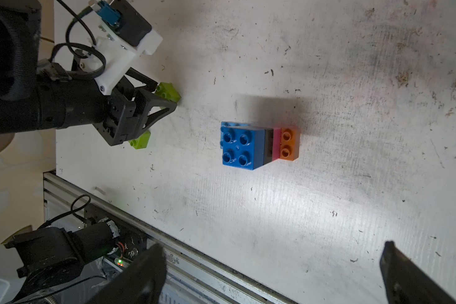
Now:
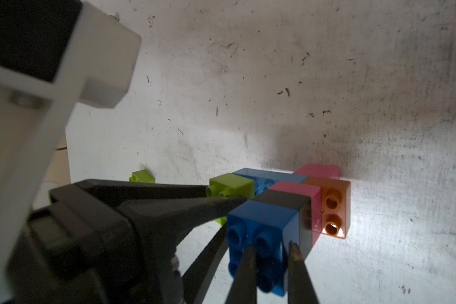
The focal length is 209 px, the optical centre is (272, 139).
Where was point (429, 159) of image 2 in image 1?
[356, 127]
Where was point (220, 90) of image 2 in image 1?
[220, 64]
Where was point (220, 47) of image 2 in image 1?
[223, 31]
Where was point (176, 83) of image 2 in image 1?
[181, 53]
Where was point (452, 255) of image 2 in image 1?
[362, 189]
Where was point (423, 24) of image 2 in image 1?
[362, 40]
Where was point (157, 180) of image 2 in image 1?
[152, 134]
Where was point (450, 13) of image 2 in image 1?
[378, 36]
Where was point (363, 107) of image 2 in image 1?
[321, 89]
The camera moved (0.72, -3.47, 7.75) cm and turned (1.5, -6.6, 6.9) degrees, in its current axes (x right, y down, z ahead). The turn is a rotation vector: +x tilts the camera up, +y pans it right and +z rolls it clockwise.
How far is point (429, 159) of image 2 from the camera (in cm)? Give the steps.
Same point in image 1: (356, 127)
Lens distortion: small
With the camera's turn undone = (356, 127) rotated by (-1.5, 6.6, -6.9) degrees = (383, 120)
Parallax in x = 383 - 429 = -46 px
Pixels from centre = 383 - 272 = 111 px
Depth = (focal length * move right - pixels from centre * move ahead) / parallax = (209 * 0.72 - 111 * 7.75) / (-46) = (150.48 - 860.25) / (-46) = -709.77 / (-46) = 15.4 cm
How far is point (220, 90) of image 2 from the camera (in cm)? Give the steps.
Same point in image 1: (220, 64)
Lens distortion: small
With the camera's turn undone = (220, 64) rotated by (-1.5, 6.6, -6.9) degrees = (237, 77)
Parallax in x = 237 - 220 = 17 px
Pixels from centre = 237 - 272 = -35 px
Depth = (focal length * move right - pixels from centre * move ahead) / parallax = (209 * 0.72 - (-35) * 7.75) / 17 = (150.48 - (-271.25)) / 17 = 421.73 / 17 = 24.8 cm
